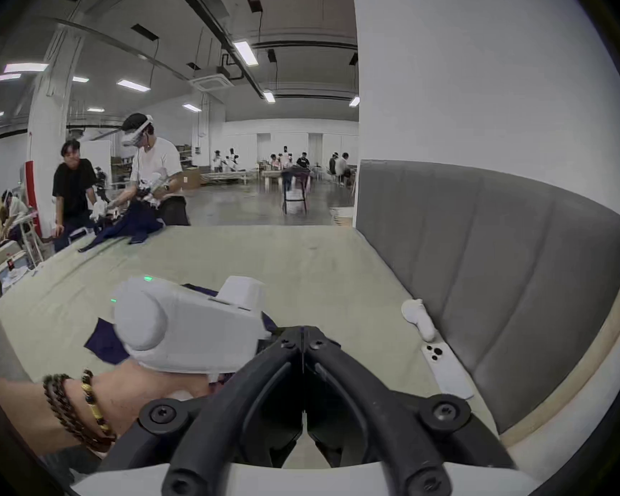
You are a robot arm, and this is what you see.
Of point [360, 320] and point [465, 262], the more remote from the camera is point [360, 320].
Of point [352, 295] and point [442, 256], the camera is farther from point [352, 295].
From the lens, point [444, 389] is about 26.8 centimetres away.
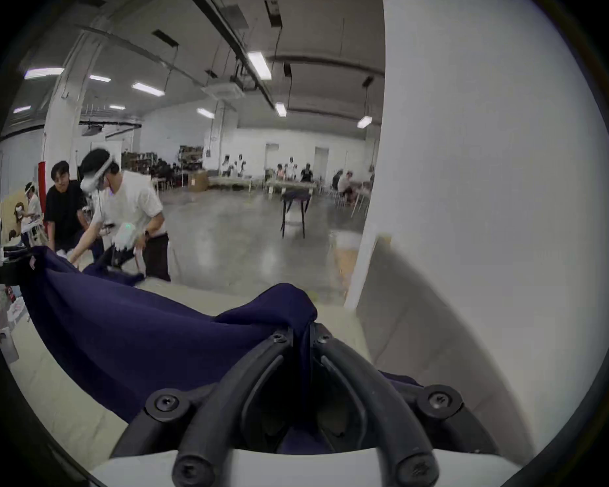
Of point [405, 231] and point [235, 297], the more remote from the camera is point [235, 297].
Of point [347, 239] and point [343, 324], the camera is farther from point [347, 239].
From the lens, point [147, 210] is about 85.1 centimetres away.
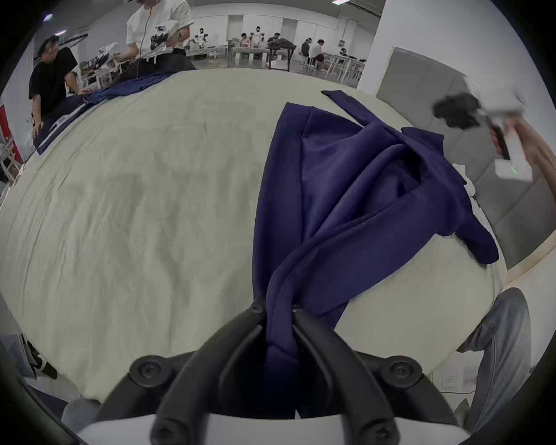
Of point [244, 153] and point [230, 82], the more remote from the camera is point [230, 82].
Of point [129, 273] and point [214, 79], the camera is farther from point [214, 79].
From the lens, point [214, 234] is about 15.4 centimetres away.
